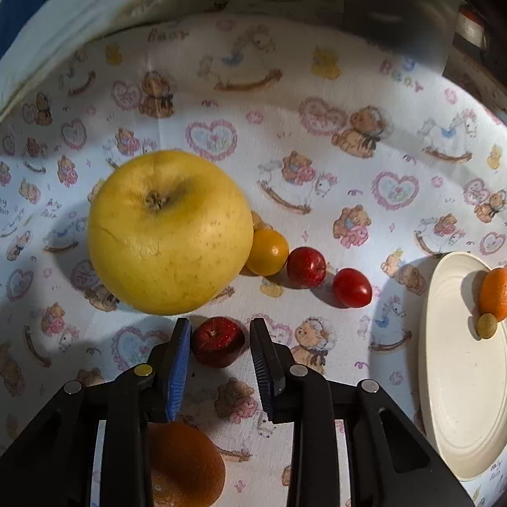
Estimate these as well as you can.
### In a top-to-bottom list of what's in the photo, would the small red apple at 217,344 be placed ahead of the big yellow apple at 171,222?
no

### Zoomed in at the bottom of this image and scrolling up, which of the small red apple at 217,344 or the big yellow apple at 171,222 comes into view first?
the small red apple

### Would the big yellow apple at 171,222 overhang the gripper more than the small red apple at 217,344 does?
yes

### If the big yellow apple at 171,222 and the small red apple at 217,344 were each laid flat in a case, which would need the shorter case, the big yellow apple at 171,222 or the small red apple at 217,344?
the small red apple

